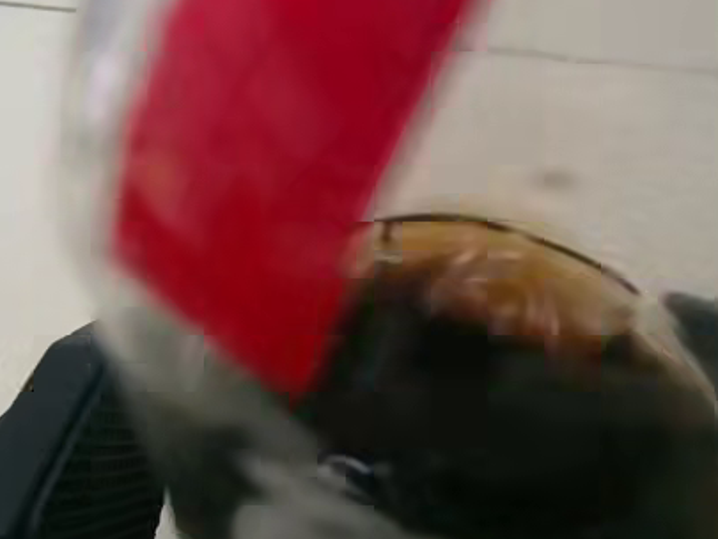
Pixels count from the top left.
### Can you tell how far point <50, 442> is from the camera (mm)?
62 mm

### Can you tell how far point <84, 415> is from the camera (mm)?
65 mm

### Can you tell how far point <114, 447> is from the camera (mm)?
68 mm

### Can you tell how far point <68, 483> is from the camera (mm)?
62 mm

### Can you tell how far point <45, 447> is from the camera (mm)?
61 mm

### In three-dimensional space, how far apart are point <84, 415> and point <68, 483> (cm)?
0.6 cm

